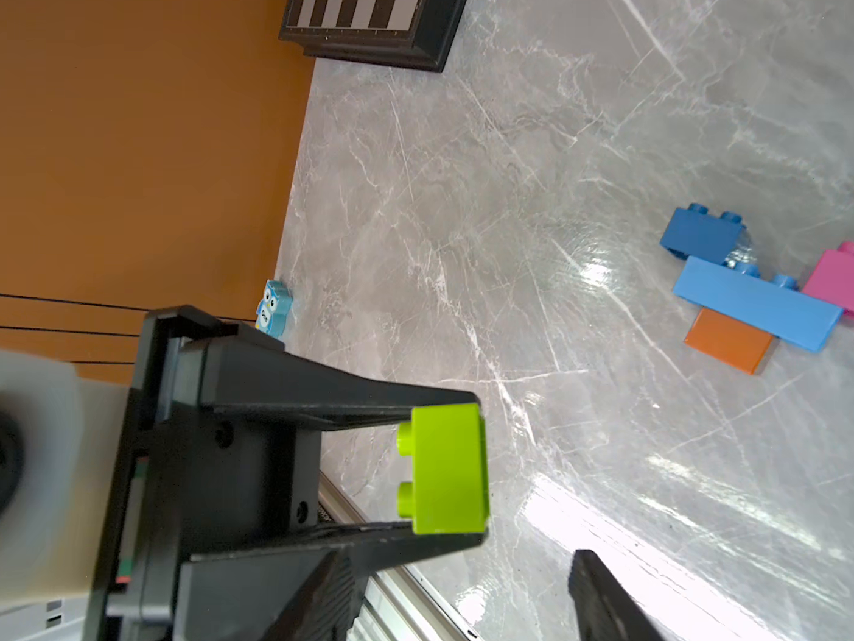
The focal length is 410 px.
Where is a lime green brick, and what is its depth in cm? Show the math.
Pixel: (444, 497)
Edge pixels: (413, 470), (486, 467)
Apparent span = √((486 - 413)² + (470 - 467)²) = 73 px
True span ≈ 2.0 cm
Depth = focal length · true span / apparent span = 410 · 2.0 / 73 = 11.2 cm
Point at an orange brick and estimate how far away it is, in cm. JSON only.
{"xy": [719, 335], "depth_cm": 19.6}
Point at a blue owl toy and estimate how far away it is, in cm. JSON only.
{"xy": [273, 309], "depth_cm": 54.3}
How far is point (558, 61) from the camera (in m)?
0.302
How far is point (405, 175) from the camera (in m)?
0.410
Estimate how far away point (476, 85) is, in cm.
35.4
